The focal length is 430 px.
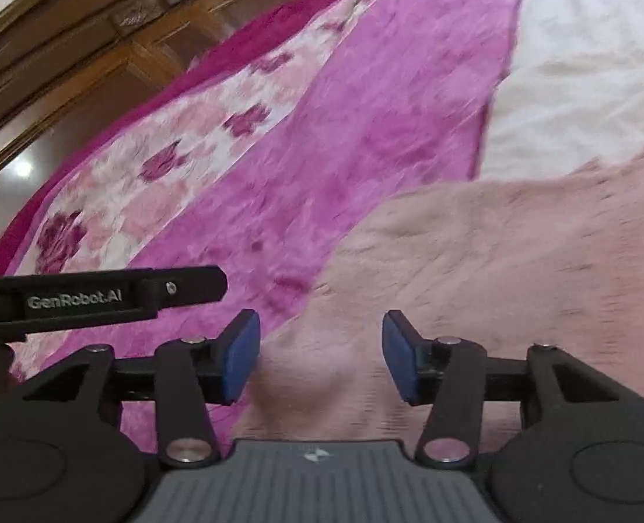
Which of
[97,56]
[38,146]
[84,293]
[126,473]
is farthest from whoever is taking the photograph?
[97,56]

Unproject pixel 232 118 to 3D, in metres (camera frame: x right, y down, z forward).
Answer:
(-0.160, -0.252, 0.734)

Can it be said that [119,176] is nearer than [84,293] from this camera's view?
No

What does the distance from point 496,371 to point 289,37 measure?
1.14 metres

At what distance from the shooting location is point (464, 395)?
0.07 metres

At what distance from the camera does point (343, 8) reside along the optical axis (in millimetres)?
1069

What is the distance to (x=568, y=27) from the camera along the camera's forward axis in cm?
42.9

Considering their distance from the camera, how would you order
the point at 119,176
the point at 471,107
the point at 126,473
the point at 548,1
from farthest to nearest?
the point at 119,176 > the point at 548,1 > the point at 471,107 > the point at 126,473

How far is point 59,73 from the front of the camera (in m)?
0.89

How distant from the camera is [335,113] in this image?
1.761 feet

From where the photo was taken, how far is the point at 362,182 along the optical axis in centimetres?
42.8

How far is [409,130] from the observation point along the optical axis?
461 mm

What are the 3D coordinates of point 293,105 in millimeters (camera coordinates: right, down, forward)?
(-50, -269, 720)

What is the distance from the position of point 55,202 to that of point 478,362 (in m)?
0.72

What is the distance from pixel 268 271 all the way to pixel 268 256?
0.074 ft

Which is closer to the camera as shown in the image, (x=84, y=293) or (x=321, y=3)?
(x=84, y=293)

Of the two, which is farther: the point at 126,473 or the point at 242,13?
the point at 242,13

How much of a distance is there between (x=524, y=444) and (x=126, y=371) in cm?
7.6

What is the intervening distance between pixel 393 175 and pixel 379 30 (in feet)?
1.69

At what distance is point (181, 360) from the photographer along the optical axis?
0.287ft

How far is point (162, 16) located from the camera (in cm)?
109.6

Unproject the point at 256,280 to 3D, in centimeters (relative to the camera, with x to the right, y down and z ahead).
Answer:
(-5.9, 1.8, 39.4)
